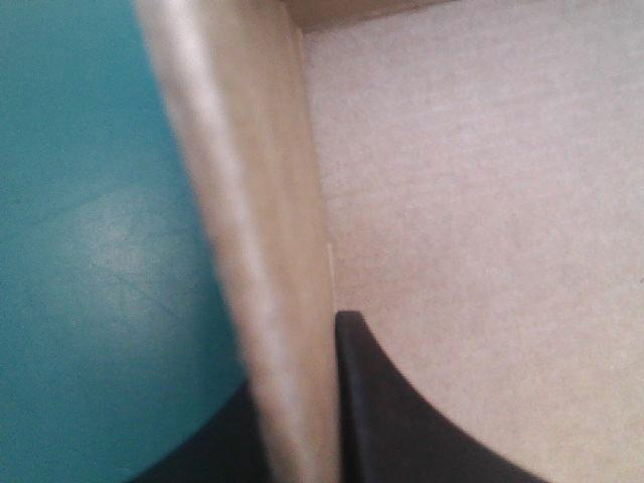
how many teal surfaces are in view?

just one

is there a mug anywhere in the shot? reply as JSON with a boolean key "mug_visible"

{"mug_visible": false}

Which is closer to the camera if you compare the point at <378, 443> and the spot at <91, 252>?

The point at <378, 443>.

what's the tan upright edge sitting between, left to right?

It's between the smooth blue-green area on the left and the pale pinkish-brown area on the right.

